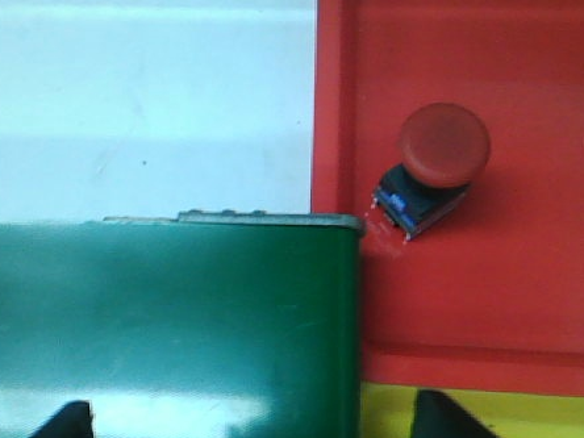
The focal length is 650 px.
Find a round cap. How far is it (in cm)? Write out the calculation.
Location: (445, 142)
Edges: (400, 145), (489, 145)
Span in the image = 489 - 400 = 89 px
True span ~ 3.7 cm
Depth = focal length * true span / span in the image = 650 * 3.7 / 89 = 27.0 cm
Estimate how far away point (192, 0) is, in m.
0.394
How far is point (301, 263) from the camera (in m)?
0.271
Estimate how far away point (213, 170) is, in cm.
36.1
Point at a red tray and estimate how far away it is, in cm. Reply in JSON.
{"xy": [538, 290], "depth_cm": 32.8}
